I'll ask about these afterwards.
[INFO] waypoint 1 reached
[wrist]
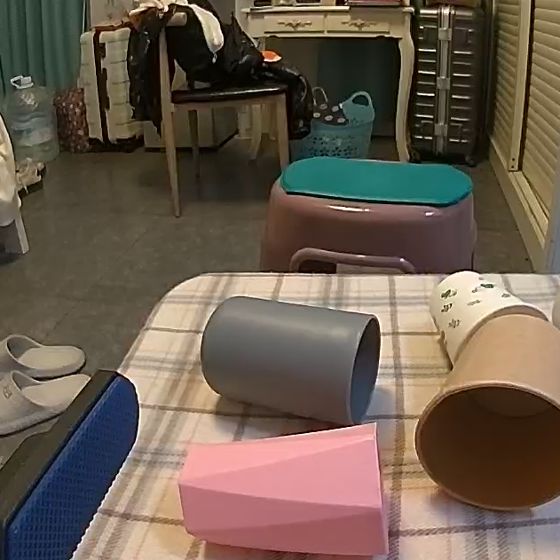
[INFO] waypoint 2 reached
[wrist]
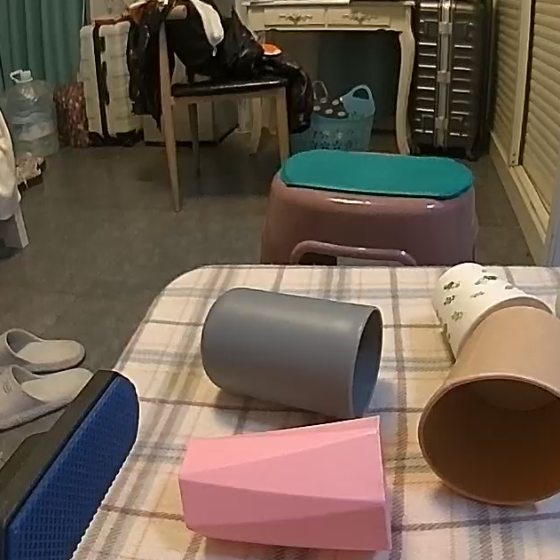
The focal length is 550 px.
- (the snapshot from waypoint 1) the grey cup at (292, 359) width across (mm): 70
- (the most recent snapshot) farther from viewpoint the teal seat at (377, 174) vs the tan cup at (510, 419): teal seat
